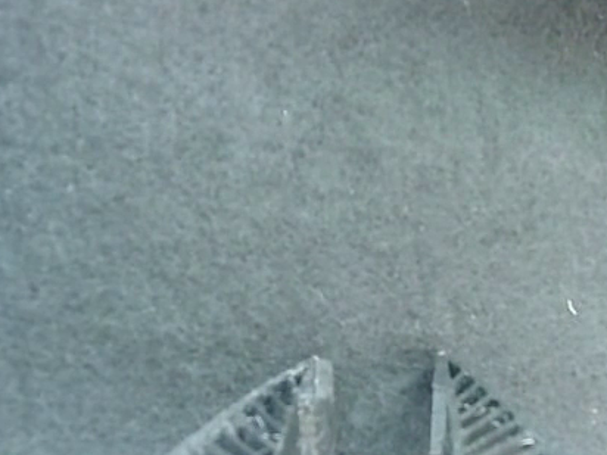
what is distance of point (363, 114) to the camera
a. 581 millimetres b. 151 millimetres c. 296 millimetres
b
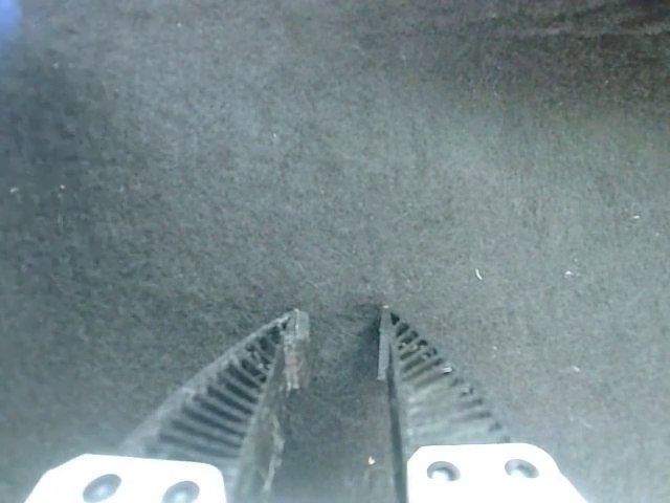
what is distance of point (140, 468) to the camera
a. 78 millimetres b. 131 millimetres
a
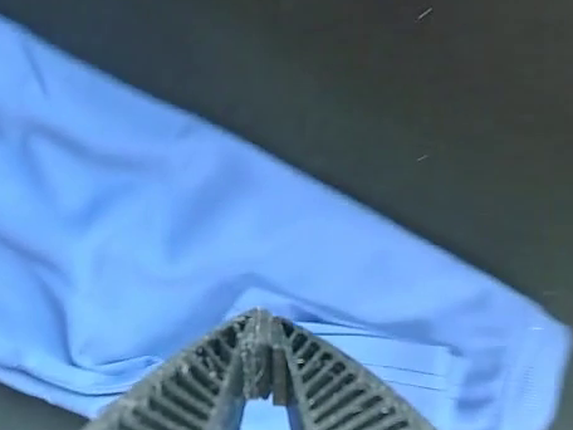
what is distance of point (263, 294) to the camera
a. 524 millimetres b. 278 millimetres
b
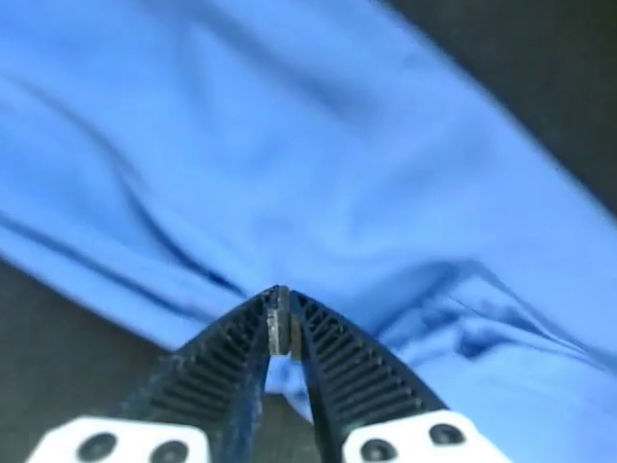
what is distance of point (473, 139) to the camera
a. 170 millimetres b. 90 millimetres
a
